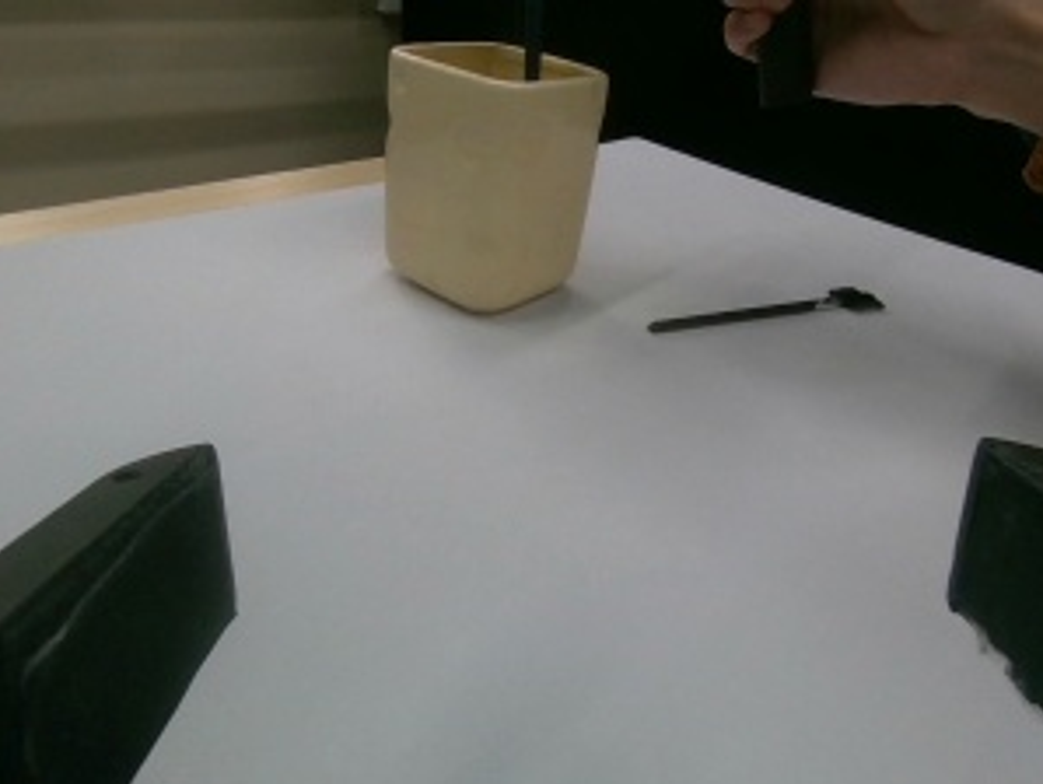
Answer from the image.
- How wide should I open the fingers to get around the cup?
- The cup is roughly 9.7 cm across.
